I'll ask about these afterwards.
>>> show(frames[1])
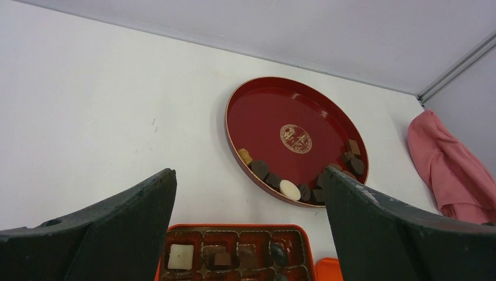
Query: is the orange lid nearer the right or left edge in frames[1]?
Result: right
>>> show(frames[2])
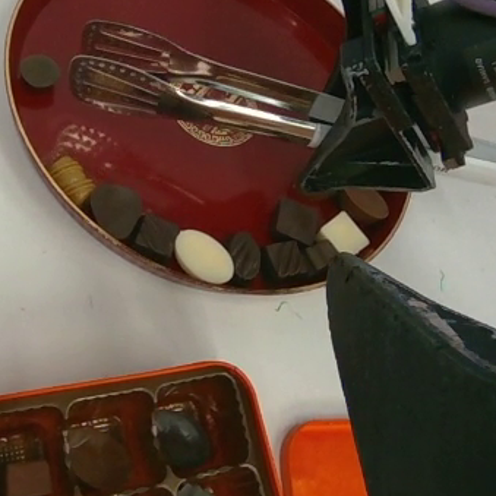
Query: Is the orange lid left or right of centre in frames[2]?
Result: right
